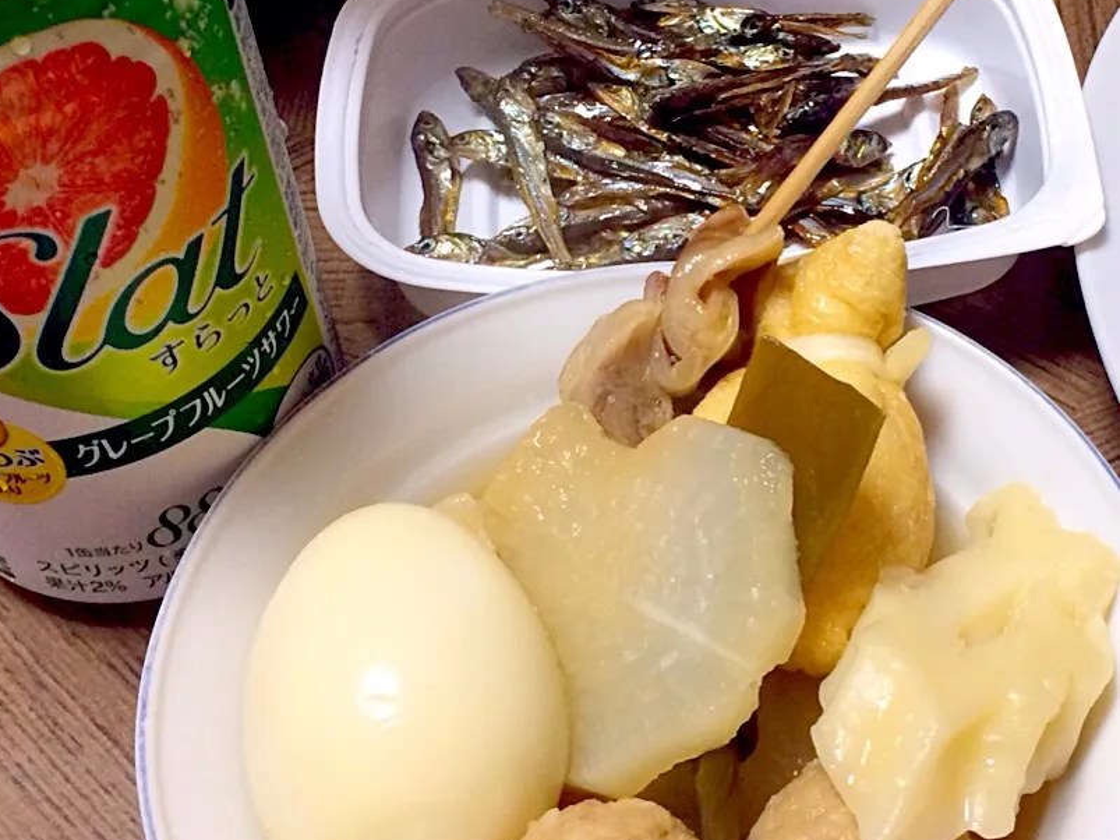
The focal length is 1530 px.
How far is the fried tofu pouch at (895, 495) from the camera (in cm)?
21.7
